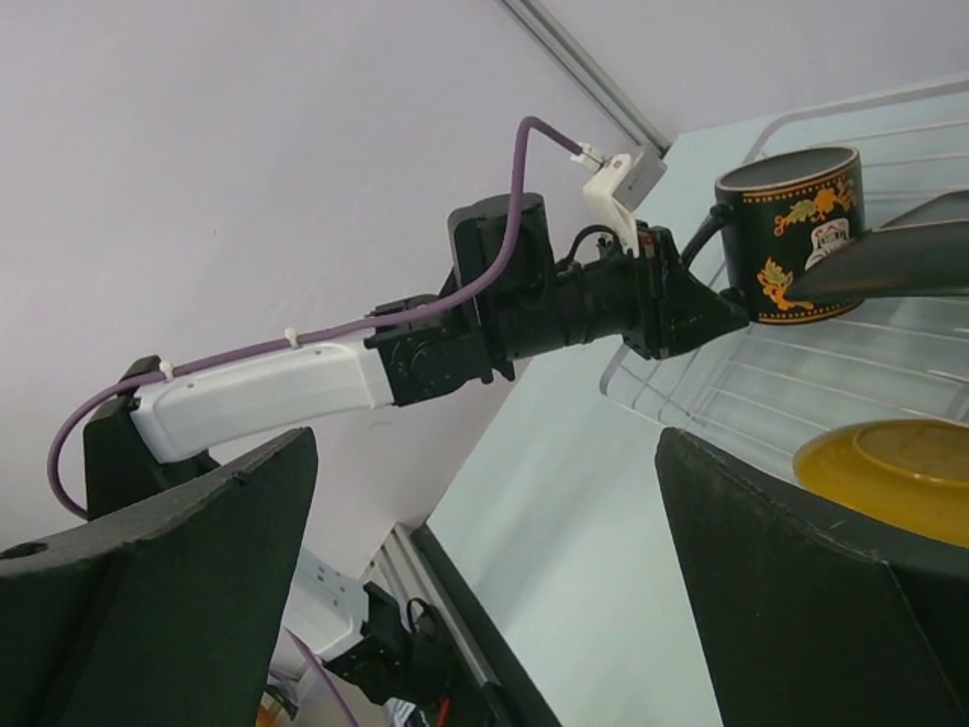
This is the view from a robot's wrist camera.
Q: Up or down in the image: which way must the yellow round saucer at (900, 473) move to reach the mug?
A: up
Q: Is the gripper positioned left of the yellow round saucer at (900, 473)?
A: yep
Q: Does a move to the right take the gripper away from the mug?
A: nope
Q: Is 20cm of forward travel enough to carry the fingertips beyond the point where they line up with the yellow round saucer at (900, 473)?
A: yep
